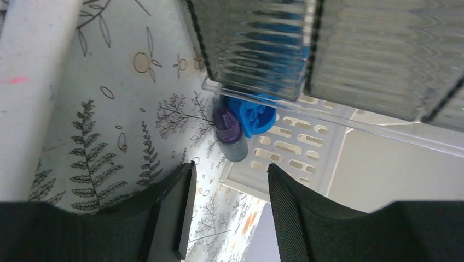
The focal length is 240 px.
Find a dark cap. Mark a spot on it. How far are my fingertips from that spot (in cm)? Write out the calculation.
Where the fingertips would meet: at (229, 163), depth ≈ 14.9 cm
Dark cap: at (227, 129), depth ≈ 16.2 cm
Forward = object depth − fingertip depth = 16.2 − 14.9 = 1.3 cm
Right of the fingertips ≈ -0.1 cm
Down from the fingertips ≈ -2.1 cm
Total distance = √(forward² + right² + down²) = √(1.3² + (-0.1)² + (-2.1)²) = 2.5 cm
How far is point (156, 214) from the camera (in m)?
0.072
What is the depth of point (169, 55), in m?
0.108
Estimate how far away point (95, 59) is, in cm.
7.6
